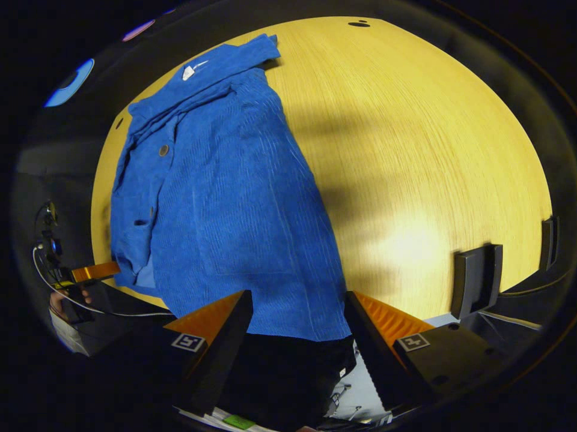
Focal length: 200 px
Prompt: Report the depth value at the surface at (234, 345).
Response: 85 mm

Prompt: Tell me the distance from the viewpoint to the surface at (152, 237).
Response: 231 mm

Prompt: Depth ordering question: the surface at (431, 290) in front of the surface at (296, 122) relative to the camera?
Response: yes

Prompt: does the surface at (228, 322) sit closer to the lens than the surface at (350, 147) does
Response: yes

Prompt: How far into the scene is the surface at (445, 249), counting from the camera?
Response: 134 mm

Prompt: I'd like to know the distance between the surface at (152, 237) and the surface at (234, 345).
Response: 229 mm

